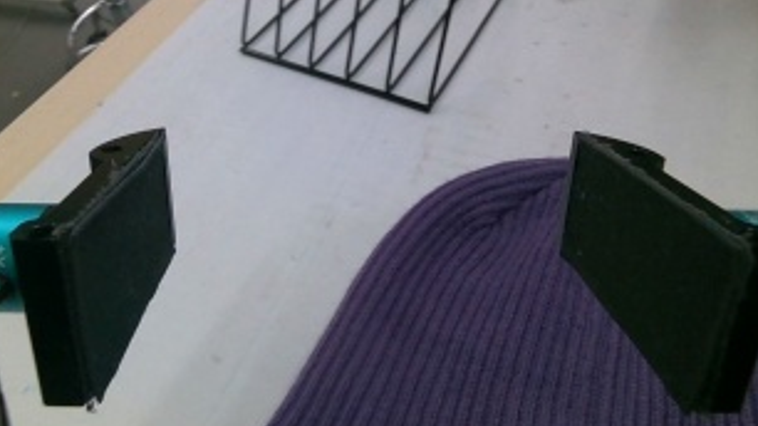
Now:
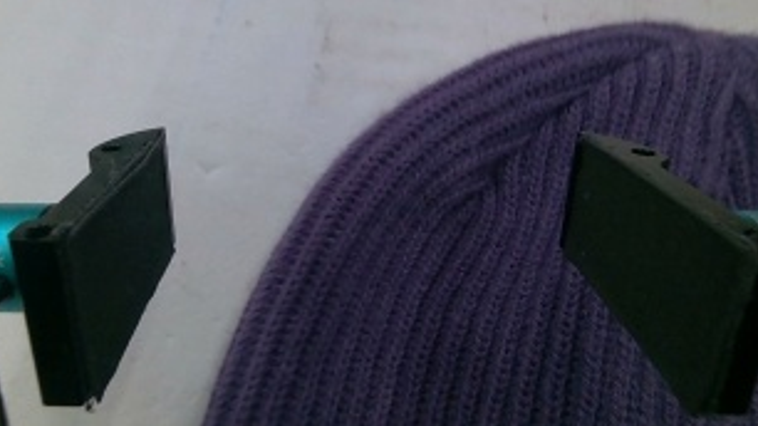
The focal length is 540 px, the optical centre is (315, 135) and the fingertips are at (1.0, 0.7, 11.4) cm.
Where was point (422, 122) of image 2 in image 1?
[464, 185]
